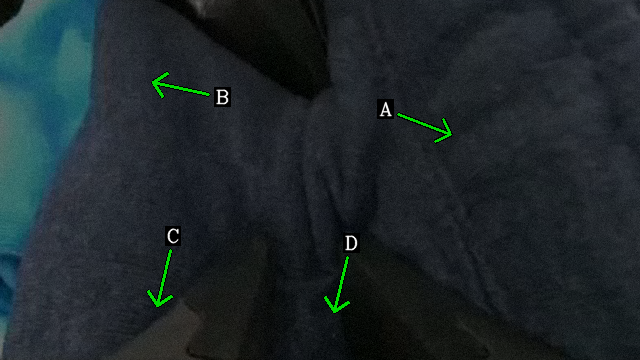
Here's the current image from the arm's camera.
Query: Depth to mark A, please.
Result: 10.4 centimetres.
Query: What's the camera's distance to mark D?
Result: 9.7 centimetres.
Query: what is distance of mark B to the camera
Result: 10.4 centimetres.
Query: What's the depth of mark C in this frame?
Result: 9.3 centimetres.
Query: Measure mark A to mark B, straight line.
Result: 5.9 centimetres.
